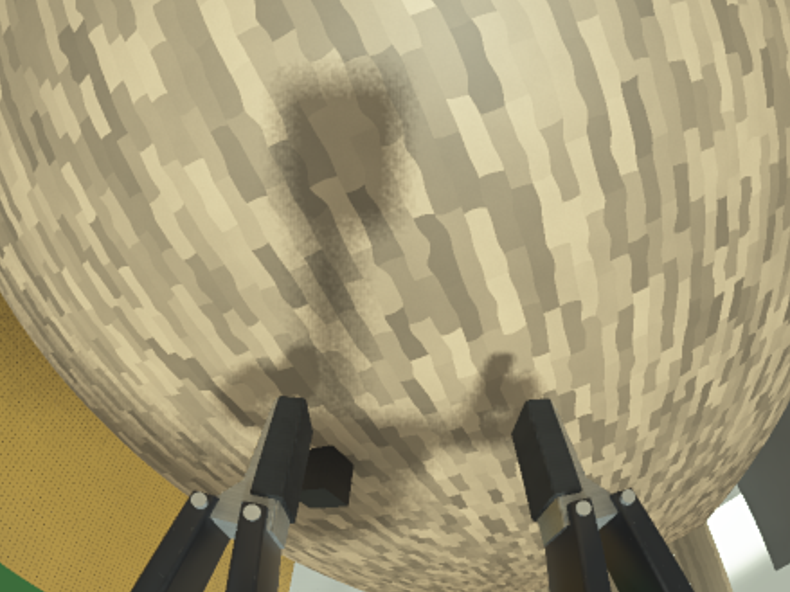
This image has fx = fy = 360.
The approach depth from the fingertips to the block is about 0.6 inches.
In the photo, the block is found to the left of the gripper.
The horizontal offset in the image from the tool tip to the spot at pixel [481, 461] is 1.8 inches to the right.
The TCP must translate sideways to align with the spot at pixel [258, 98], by 2.1 inches to the left.
